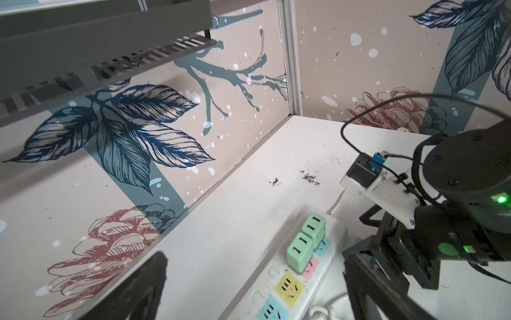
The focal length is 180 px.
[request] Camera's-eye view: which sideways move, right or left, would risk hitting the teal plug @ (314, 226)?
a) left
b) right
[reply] b)
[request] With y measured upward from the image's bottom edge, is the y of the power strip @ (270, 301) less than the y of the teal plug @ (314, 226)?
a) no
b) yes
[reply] b)
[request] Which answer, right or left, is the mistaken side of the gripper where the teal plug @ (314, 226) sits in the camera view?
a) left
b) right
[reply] a)
